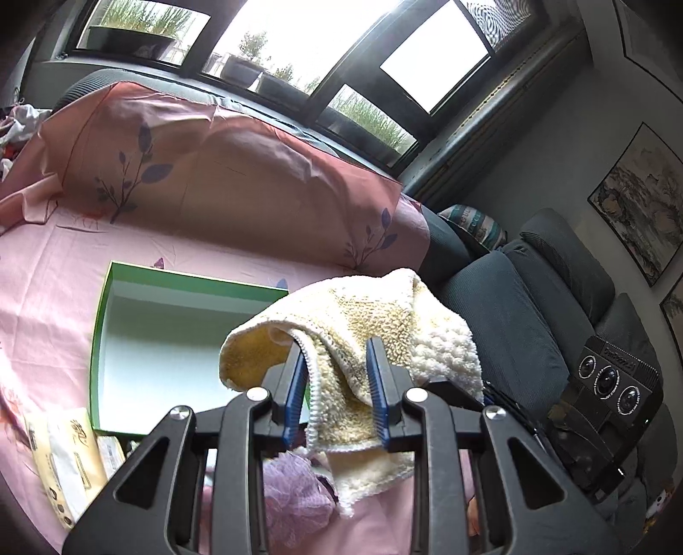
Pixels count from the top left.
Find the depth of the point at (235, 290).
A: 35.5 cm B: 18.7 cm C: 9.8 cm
A: 35.5 cm

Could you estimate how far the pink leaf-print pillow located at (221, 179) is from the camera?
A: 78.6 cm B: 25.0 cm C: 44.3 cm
C: 44.3 cm

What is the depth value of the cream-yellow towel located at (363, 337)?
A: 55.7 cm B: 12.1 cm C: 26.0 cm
B: 12.1 cm

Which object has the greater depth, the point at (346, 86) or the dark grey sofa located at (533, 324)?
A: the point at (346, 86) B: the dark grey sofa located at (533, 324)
A: the point at (346, 86)

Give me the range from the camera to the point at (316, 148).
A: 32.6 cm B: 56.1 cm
B: 56.1 cm

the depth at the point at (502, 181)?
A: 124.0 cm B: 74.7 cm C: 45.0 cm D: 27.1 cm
A: 124.0 cm

